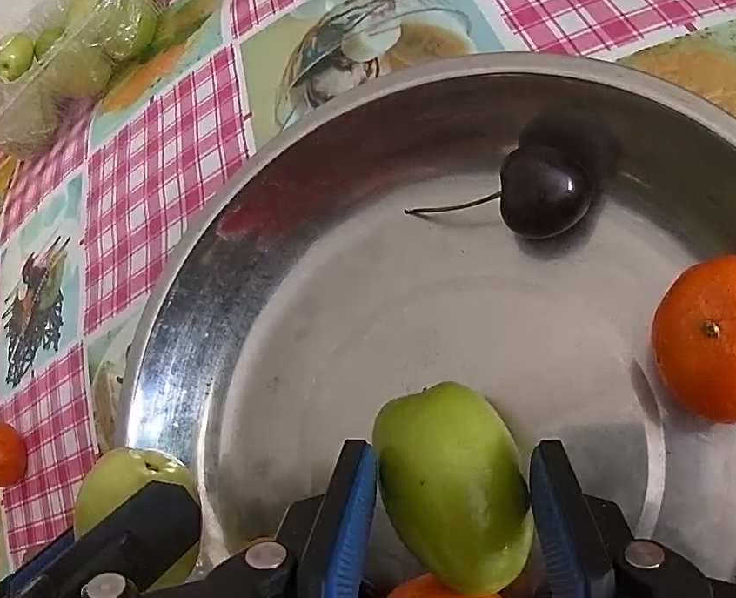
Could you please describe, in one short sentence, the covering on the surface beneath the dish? It is a colorful tablecloth with pink checks and printed pictures.
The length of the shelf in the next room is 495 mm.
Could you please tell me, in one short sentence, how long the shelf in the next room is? The shelf in the next room is 495 mm long.
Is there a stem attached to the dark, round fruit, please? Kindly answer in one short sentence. Yes, the dark fruit has a stem attached.
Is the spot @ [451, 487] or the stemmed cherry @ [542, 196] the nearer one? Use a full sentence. Of the stemmed cherry @ [542, 196] and the spot @ [451, 487], the one nearer the lens is the spot @ [451, 487].
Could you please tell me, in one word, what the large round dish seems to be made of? Metal
